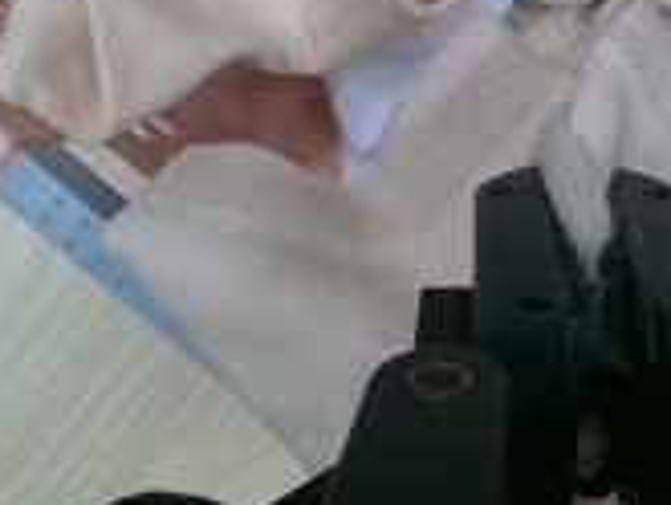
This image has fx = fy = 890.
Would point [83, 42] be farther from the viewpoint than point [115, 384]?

No.

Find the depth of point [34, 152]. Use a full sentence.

The range from the camera to point [34, 152] is 18.0 centimeters.

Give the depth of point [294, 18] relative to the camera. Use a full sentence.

Point [294, 18] appears at a camera distance of 20.2 centimeters.

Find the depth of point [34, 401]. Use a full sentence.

Point [34, 401] is at a depth of 27.9 centimeters.

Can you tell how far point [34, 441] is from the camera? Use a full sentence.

By my estimate, point [34, 441] is 28.1 centimeters from the camera.

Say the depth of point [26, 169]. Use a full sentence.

From where the picture was taken, point [26, 169] is about 17.8 centimeters away.

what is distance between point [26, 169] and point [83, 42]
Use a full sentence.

Measured in 3D, the distance from point [26, 169] to point [83, 42] is 3.0 centimeters.

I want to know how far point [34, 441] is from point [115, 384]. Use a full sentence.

The distance separating point [34, 441] and point [115, 384] is roughly 3.0 centimeters.

